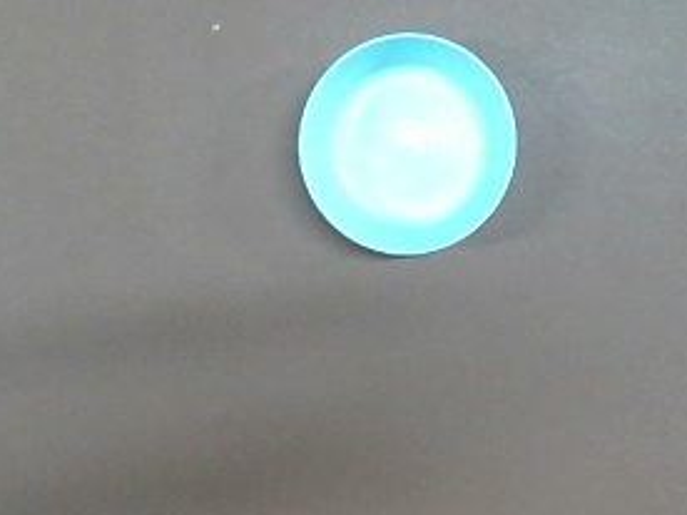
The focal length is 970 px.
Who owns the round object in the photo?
Can't tell from the photo.
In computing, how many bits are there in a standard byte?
A standard byte has eight bits.
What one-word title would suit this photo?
Bowl
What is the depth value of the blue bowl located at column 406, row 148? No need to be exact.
The blue bowl located at column 406, row 148 is at a depth of 58 cm.
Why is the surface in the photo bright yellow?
The surface isn't bright yellow; it's a dull grey.
